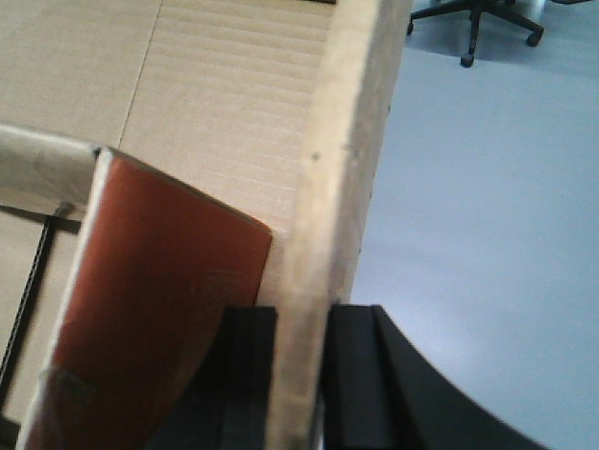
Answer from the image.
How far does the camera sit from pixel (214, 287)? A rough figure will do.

20 centimeters

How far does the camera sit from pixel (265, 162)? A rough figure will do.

28 centimeters

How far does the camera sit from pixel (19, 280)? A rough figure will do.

28 centimeters

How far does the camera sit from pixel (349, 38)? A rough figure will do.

11 centimeters

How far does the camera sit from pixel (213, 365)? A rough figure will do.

9 centimeters

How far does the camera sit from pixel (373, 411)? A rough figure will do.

8 centimeters

